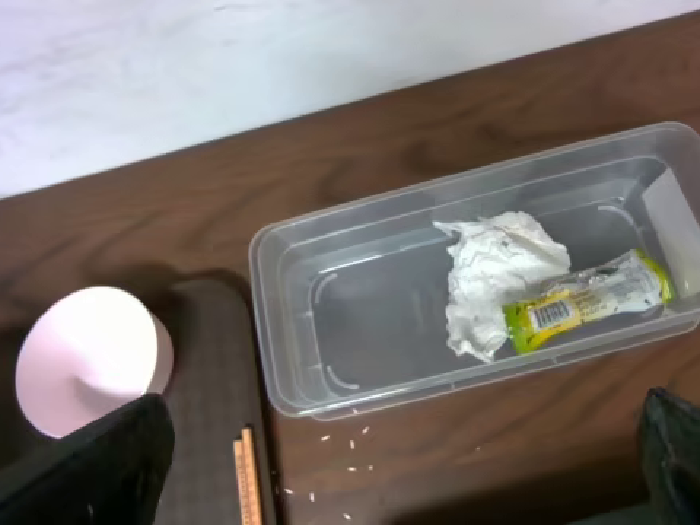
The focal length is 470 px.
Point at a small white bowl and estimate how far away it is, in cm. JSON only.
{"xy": [96, 355], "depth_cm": 41.3}
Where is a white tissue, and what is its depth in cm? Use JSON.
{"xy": [508, 255], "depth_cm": 37.8}
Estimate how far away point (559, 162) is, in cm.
35.2
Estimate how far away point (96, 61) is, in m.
0.365
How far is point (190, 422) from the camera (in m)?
0.396
